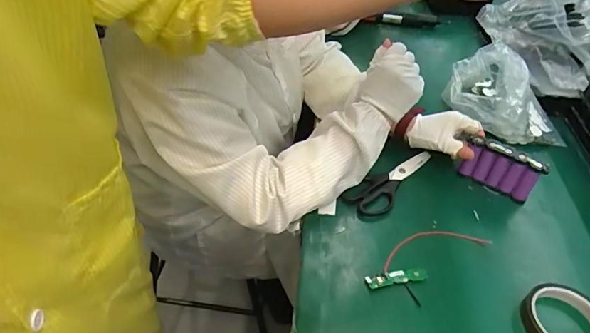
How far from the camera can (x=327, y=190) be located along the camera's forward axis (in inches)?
22.98

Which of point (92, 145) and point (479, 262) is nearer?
point (92, 145)

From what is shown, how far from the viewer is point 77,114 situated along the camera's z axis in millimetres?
357

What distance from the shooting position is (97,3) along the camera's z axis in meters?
0.32

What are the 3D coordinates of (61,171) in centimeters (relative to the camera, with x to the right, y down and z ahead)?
(-20.5, 0.4, 35.4)

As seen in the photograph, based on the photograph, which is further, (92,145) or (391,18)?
(391,18)

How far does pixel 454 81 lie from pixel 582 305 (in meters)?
0.46

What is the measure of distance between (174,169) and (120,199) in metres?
0.10

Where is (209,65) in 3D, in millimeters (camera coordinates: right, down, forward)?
(-105, -124, 491)

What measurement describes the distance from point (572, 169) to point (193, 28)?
69.6 cm

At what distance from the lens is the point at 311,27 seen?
1.239 feet

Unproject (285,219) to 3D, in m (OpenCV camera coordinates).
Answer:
(-0.014, 0.074, 0.562)

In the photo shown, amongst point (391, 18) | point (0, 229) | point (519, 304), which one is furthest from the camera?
point (391, 18)

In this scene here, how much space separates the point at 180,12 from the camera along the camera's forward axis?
13.16 inches

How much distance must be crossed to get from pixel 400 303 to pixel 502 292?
13.9 cm

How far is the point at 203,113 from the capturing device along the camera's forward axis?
19.71 inches

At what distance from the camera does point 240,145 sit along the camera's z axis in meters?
0.54

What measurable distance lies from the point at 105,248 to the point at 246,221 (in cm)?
18.4

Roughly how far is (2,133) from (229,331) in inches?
42.34

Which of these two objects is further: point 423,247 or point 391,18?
point 391,18

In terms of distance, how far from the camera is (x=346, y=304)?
50.6cm

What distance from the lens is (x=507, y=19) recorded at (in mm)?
987

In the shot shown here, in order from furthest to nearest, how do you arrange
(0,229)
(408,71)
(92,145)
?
(408,71)
(92,145)
(0,229)
